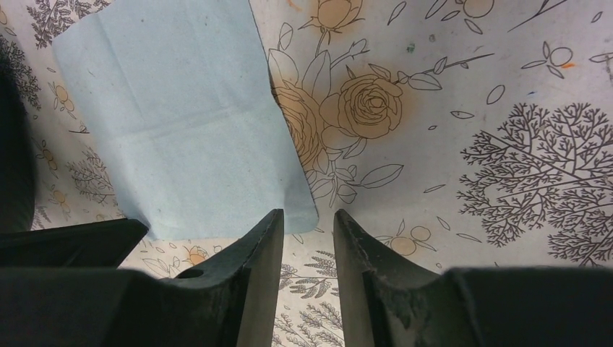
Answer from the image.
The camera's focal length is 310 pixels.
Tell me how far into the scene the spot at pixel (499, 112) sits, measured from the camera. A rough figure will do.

11 cm from the camera.

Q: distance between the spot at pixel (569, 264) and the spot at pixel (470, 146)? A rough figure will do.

The distance is about 6 cm.

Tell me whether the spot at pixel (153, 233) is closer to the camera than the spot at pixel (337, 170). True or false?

false

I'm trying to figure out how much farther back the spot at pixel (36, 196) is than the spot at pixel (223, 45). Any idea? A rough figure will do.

Looks like 12 cm.

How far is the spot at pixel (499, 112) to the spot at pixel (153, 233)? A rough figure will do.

roughly 22 cm

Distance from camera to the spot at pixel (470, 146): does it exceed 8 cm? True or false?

true

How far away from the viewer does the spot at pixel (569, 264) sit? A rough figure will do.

Roughly 12 cm from the viewpoint.

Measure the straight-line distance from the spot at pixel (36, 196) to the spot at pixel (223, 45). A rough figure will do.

Estimated: 23 cm.

